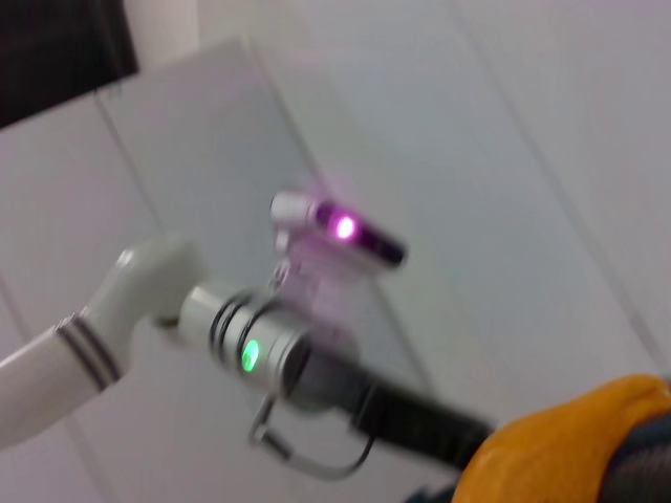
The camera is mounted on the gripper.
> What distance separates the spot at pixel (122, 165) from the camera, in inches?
49.9
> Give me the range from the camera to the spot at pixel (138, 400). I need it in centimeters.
121.7
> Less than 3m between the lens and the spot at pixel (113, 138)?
yes
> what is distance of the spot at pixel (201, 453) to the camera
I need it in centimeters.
121.1
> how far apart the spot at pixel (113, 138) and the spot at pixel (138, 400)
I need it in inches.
20.3
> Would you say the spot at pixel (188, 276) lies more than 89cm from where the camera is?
no
